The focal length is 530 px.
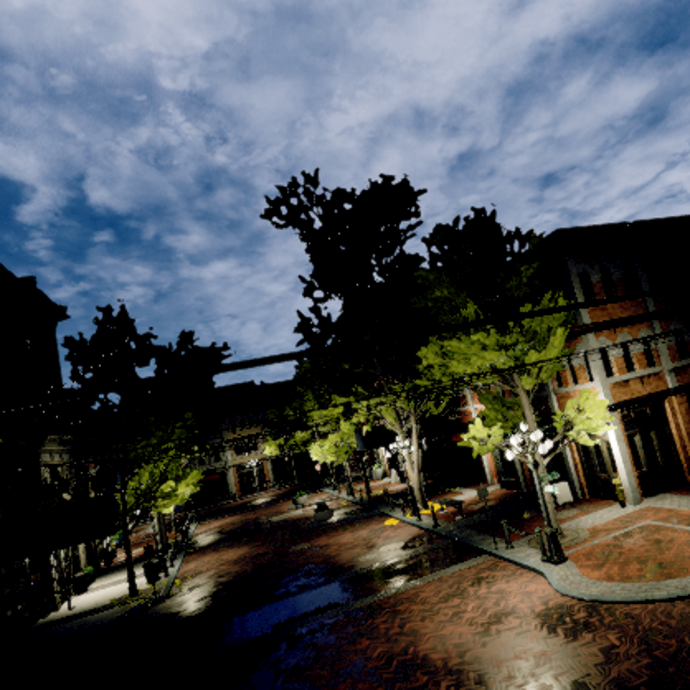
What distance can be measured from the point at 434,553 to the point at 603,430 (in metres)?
6.99

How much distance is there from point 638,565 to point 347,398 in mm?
16229

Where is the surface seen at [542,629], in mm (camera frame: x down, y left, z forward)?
(5747, -3987, 10317)

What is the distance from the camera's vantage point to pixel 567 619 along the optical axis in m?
10.4

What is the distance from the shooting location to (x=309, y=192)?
26239 millimetres

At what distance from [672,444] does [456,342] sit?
9.65 m

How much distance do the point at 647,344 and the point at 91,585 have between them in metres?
27.8

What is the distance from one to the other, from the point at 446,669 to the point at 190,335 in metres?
17.2

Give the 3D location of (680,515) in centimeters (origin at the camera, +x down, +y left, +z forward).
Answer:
(500, -977, 1429)

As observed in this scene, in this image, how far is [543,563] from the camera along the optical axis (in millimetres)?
13506

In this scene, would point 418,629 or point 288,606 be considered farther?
point 288,606

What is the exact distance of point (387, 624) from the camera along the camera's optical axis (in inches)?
504

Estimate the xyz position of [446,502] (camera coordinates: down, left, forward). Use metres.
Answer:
(6.82, -4.44, 22.58)

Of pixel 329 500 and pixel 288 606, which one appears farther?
pixel 329 500

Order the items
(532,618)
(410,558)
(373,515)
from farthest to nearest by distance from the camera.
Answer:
(373,515), (410,558), (532,618)

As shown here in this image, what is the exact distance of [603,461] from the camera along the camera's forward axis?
1821 cm

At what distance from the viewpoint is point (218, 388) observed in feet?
204

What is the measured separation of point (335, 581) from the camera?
57.8 ft

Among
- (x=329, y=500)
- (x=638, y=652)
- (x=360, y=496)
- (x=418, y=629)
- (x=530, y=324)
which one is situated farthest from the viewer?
(x=329, y=500)

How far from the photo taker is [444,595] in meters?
13.7

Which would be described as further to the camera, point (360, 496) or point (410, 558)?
point (360, 496)

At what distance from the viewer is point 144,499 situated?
22400 mm

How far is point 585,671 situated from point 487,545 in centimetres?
811
